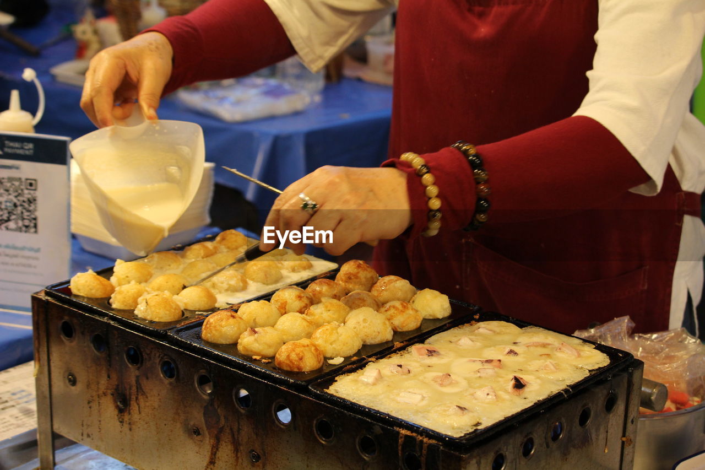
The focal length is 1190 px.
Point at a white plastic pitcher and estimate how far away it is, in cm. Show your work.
Pixel: (141, 178)
Endpoints: (113, 236), (169, 121)
Span in the image = sqrt((169 - 113)^2 + (236 - 121)^2) = 128 px
True span: about 13.6 cm
Depth = focal length * true span / span in the image = 1190 * 13.6 / 128 = 126.4 cm
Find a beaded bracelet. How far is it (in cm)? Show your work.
Pixel: (478, 185)
Endpoints: (470, 144), (481, 226)
Span in the image = sqrt((481 - 470)^2 + (226 - 144)^2) = 83 px
True span: about 7.2 cm
Depth = focal length * true span / span in the image = 1190 * 7.2 / 83 = 103.2 cm
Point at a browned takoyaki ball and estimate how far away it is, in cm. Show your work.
Pixel: (299, 356)
Endpoints: (274, 357), (322, 355)
Span in the image = sqrt((322 - 274)^2 + (357 - 355)^2) = 48 px
True span: about 4.0 cm
Depth = focal length * true span / span in the image = 1190 * 4.0 / 48 = 99.2 cm
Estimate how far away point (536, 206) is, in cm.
105.9
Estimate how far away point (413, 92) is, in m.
1.349
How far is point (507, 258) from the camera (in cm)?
132.0
